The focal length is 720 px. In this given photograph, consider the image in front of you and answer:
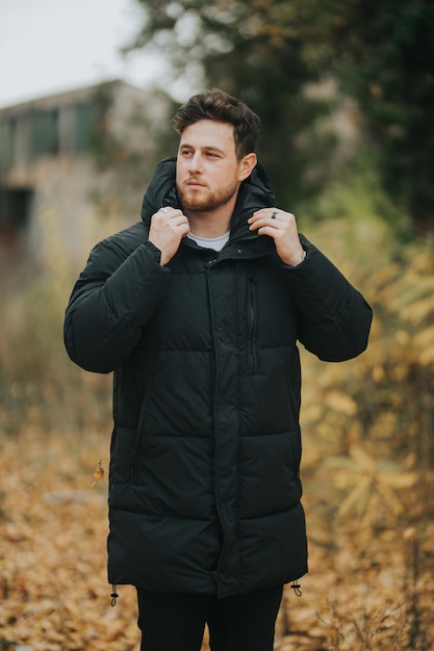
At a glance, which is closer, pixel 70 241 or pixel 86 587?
pixel 86 587

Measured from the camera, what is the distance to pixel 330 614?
3307 mm

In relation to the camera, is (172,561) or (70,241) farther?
(70,241)

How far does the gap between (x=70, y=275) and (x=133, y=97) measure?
12.7 ft

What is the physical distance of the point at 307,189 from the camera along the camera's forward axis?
10391mm

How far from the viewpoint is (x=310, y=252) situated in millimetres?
2322

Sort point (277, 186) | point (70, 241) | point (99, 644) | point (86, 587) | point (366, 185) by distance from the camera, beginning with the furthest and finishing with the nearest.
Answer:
point (70, 241), point (277, 186), point (366, 185), point (86, 587), point (99, 644)

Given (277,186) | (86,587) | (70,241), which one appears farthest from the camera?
(70,241)

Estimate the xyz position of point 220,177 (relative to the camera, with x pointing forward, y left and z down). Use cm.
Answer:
(236, -1, -48)

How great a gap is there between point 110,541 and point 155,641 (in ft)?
1.12

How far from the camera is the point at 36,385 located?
8.14 m

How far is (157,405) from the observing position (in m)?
2.24

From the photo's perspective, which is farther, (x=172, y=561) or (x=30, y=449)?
(x=30, y=449)

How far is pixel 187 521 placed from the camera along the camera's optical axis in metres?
2.20

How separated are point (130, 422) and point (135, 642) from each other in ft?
6.38

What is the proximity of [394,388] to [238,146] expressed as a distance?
320 cm

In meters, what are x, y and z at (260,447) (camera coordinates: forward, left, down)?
(2.27, -0.14, 0.38)

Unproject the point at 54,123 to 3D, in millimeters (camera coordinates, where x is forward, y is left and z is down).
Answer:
(20891, 4685, -5841)

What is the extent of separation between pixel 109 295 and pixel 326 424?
341 cm

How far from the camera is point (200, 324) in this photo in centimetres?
226

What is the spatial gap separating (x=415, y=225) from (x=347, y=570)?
9.19ft

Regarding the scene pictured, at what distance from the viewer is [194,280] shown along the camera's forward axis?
2.31m

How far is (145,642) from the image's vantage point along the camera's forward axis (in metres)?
2.33
